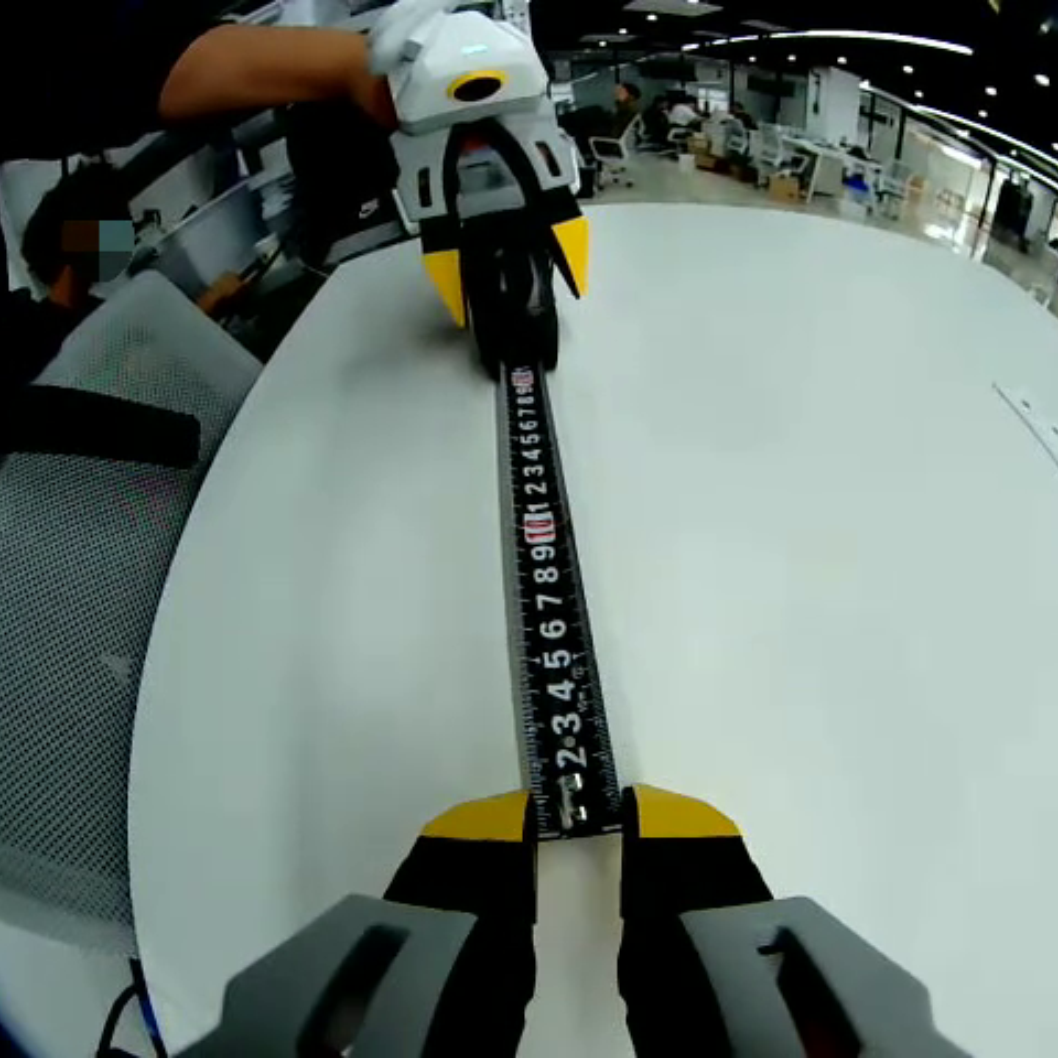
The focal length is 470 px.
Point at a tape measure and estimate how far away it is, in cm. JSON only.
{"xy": [571, 781], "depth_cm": 11.7}
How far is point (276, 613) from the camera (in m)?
0.177
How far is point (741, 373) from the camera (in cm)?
23.7
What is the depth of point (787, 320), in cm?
27.1
